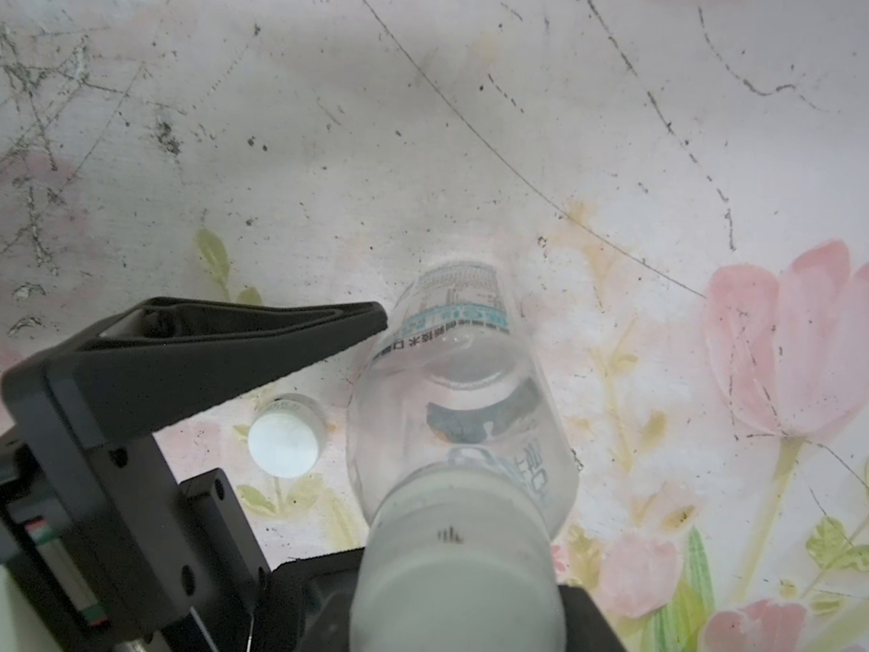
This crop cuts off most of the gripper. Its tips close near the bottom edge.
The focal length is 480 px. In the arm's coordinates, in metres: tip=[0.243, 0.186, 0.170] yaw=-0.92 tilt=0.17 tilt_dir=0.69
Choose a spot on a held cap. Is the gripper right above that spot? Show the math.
Held cap: at (457, 612)
Spot straight below the gripper: (455, 615)
Gap right in the picture: about -0.001 m
Gap up in the picture: about 0.011 m
Picture right, in the arm's axes = (cos(yaw), sin(yaw)) = (cos(-0.92), sin(-0.92)) = (0.606, -0.796)
Picture up, in the arm's axes = (-sin(yaw), cos(yaw)) = (0.796, 0.606)
Move = gap right * picture right + gap up * picture up = -0.001 * (0.606, -0.796) + 0.011 * (0.796, 0.606) = (0.008, 0.007) m
Target = tip + move = (0.243, 0.186) + (0.008, 0.007) = (0.251, 0.193) m
Distance to move = sqrt(0.008^2 + 0.007^2) = 0.011 m
Lined up (within 0.02 m)? 0.011 < 0.02, so yes
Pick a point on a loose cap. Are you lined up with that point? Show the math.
Loose cap: at (284, 433)
Spot straight below the gripper: (455, 615)
Gap right in the picture: about -0.093 m
Gap up in the picture: about -0.045 m, after correcting for the viewing angle (in raw pixels, the point is above the landing spot)
Picture right, in the arm's axes = (cos(yaw), sin(yaw)) = (cos(-0.92), sin(-0.92)) = (0.606, -0.796)
Picture up, in the arm's axes = (-sin(yaw), cos(yaw)) = (0.796, 0.606)
Move = gap right * picture right + gap up * picture up = -0.093 * (0.606, -0.796) + (-0.045) * (0.796, 0.606) = (-0.092, 0.047) m
Target = tip + move = (0.243, 0.186) + (-0.092, 0.047) = (0.151, 0.233) m
Distance to move = sqrt((-0.092)^2 + 0.047^2) = 0.103 m
Lined up (within 0.02 m)? 0.103 >= 0.02, so no
